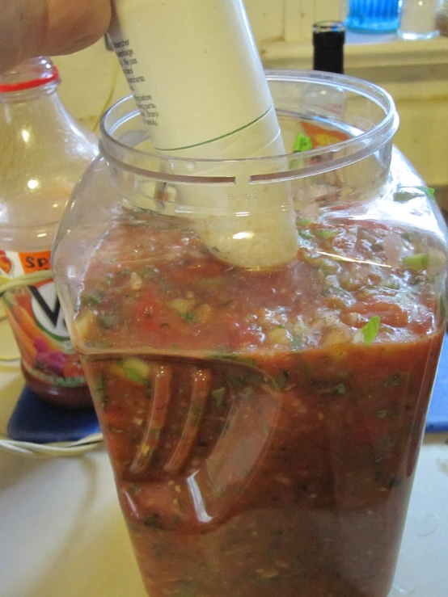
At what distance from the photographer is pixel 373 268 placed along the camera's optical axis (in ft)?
1.20

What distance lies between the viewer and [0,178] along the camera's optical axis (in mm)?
624

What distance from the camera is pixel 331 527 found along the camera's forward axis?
41 centimetres

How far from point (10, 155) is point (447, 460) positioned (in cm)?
57

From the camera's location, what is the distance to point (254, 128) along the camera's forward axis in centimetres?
35

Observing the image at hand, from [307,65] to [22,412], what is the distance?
2.05ft

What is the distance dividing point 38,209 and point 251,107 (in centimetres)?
36

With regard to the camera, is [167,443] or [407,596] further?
[407,596]

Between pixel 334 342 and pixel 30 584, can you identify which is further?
pixel 30 584

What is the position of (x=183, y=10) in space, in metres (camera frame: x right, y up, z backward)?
(-0.02, 0.16, -0.31)

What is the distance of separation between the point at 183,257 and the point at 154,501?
0.18 meters

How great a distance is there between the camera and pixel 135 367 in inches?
14.2

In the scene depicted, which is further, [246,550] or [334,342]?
[246,550]

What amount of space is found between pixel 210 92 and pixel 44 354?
1.33 feet

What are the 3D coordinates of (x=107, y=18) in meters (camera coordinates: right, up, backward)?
(-0.07, 0.17, -0.34)

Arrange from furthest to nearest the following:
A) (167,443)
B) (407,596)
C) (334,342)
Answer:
(407,596) > (167,443) > (334,342)

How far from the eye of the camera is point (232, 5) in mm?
330

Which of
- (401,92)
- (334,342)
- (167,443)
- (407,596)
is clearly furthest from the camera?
(401,92)

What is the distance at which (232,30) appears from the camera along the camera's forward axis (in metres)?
0.33

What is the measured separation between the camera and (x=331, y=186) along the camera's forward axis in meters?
0.38

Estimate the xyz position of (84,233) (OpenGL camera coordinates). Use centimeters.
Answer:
(-10, 5, -42)

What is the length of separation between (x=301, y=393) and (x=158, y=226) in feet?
0.51

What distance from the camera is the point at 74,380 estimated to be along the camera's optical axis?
63 cm
